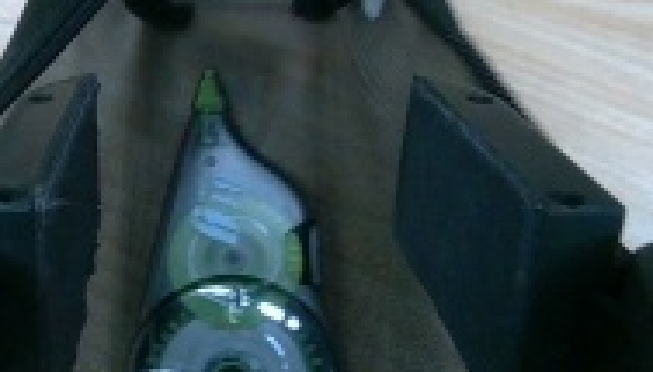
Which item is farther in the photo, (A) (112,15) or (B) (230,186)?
(A) (112,15)

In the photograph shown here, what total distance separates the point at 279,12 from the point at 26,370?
0.156m

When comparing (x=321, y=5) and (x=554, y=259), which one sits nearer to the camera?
(x=554, y=259)

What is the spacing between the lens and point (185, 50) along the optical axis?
207 millimetres

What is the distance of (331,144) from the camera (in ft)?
0.667

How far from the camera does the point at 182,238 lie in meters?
0.176

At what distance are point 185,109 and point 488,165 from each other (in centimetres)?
13.0

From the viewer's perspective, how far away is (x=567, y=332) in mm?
82

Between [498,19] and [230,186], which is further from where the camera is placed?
[498,19]

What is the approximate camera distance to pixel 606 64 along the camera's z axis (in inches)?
8.62

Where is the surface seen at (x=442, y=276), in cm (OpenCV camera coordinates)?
(1.3, 1.0, 9.6)

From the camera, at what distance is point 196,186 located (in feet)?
0.597

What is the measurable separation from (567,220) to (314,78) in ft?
0.452

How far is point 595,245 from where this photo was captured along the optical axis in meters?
0.079

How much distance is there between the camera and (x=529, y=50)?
0.717 feet

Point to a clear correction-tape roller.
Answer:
[230, 304]

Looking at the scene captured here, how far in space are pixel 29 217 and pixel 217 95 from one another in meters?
0.130

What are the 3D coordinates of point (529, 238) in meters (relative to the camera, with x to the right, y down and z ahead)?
(0.019, 0.005, 0.078)
